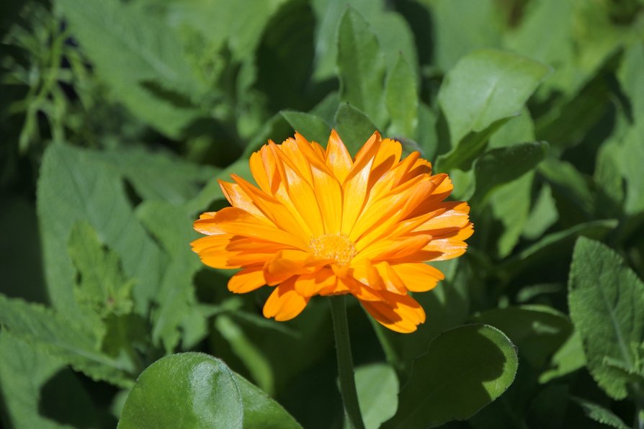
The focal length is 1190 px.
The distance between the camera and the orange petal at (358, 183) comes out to 26.6cm.
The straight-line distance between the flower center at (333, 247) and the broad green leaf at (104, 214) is 11.0cm.
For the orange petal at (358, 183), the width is 0.5cm.
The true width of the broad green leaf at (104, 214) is 2.8cm.
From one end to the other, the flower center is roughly 1.1cm.
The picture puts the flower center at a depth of 26.5cm.
